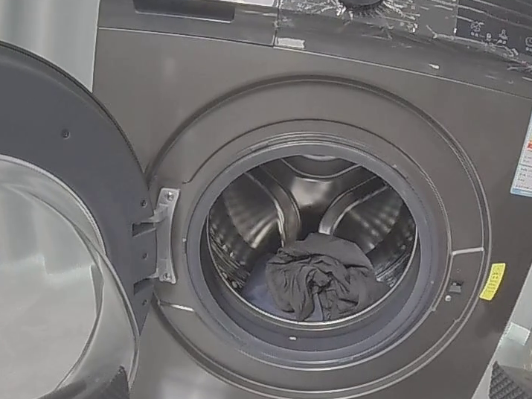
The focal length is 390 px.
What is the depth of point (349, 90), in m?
0.425
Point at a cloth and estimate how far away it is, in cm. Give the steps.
Location: (324, 276)
Endpoints: (272, 299), (367, 259)
Apparent size = √((367 - 272)² + (299 - 259)²) = 103 px
True size ≈ 17.4 cm
Distance = focal length · true size / apparent size = 390 · 17.4 / 103 = 65.9 cm
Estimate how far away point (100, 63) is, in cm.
42.2
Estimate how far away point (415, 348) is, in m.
0.513
